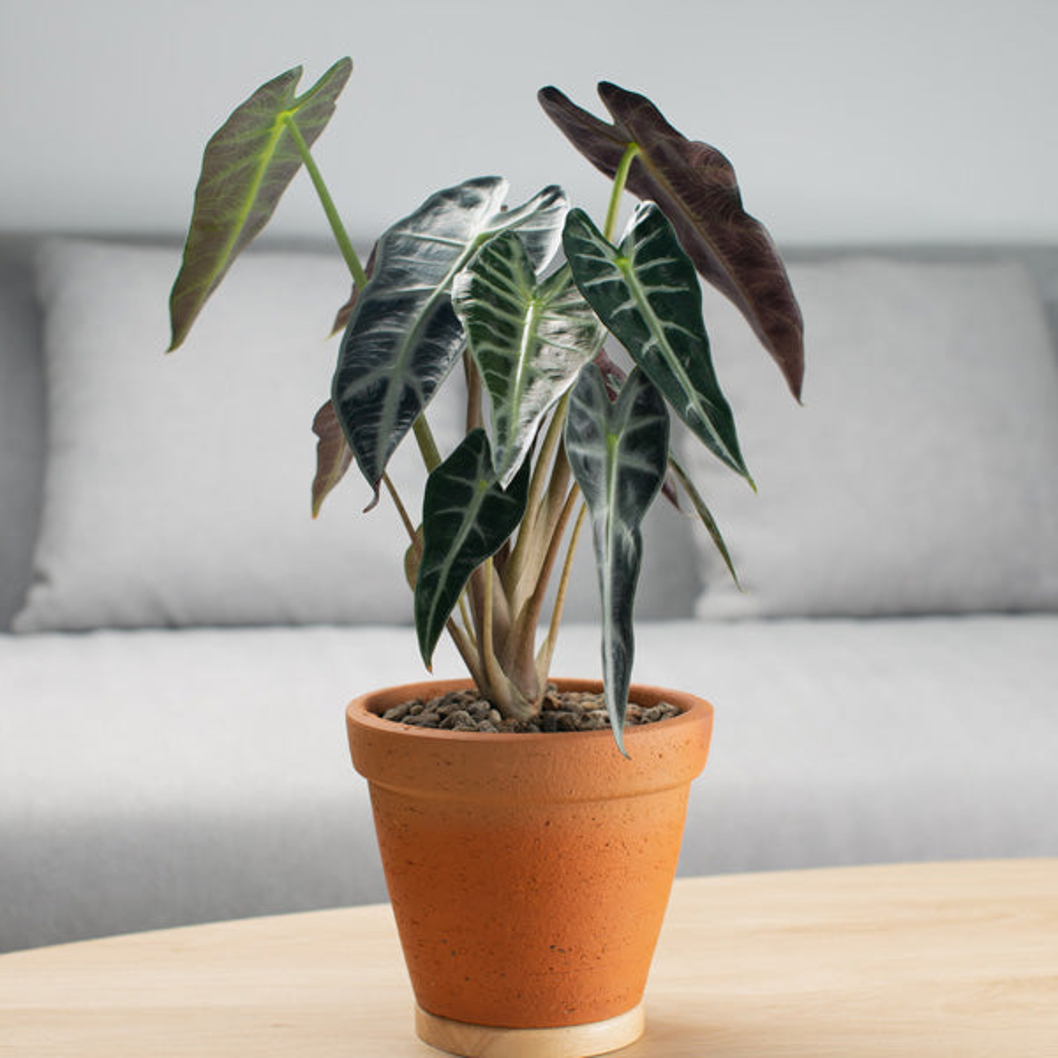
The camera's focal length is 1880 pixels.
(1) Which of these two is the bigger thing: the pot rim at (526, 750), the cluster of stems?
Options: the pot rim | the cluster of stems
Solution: the cluster of stems
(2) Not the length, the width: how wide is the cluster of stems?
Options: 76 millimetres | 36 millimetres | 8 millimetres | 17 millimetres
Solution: 76 millimetres
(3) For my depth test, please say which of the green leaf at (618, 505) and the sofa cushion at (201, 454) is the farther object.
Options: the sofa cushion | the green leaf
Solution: the sofa cushion
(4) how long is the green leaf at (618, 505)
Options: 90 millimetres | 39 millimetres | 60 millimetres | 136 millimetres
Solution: 136 millimetres
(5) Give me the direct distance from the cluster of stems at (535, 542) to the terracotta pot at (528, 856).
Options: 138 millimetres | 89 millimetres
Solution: 138 millimetres
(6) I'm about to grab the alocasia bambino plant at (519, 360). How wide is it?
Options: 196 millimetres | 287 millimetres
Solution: 196 millimetres
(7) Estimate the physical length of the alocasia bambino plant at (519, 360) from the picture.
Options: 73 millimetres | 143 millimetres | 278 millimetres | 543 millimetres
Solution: 278 millimetres
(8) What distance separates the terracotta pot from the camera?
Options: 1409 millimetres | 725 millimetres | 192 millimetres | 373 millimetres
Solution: 725 millimetres
